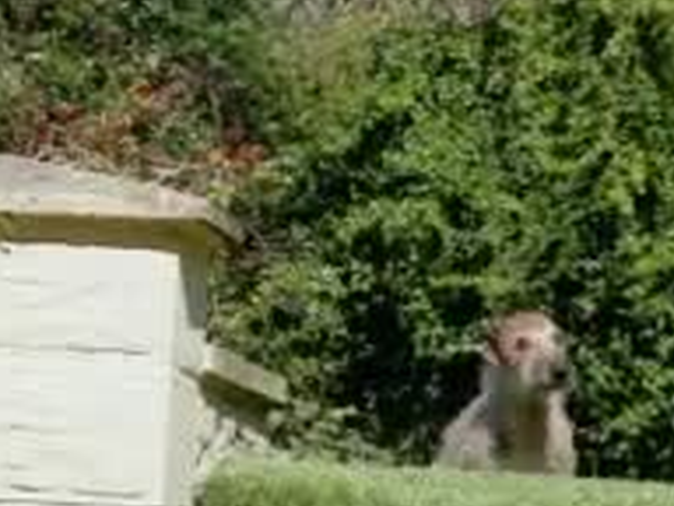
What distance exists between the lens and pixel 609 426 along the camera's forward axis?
7133 millimetres

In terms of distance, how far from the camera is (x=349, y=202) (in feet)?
24.6

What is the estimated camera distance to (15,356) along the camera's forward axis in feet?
14.5

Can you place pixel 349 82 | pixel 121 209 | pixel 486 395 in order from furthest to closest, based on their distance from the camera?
1. pixel 349 82
2. pixel 486 395
3. pixel 121 209

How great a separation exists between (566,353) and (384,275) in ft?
2.03

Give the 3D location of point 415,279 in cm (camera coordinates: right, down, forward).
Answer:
(20, 7, 724)

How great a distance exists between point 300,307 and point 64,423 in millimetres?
3036

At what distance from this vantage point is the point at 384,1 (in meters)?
8.90

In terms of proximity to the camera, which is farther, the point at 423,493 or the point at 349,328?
the point at 349,328

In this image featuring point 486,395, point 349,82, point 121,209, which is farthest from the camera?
point 349,82

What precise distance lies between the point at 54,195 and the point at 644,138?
3.13 metres

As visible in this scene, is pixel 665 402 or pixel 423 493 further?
pixel 665 402

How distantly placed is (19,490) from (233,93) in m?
4.19

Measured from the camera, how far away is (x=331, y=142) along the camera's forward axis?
7478mm

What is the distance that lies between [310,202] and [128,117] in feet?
2.62

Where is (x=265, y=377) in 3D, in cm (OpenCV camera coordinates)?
(-13, 23, 528)

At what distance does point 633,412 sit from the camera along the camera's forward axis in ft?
23.2

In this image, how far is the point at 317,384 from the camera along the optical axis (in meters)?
7.39

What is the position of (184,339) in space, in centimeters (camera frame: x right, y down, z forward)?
(-24, 13, 448)

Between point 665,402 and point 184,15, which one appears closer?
point 665,402

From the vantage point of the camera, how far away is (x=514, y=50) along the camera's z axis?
24.3 feet

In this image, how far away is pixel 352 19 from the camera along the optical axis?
867cm

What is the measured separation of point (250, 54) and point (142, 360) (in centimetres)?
420
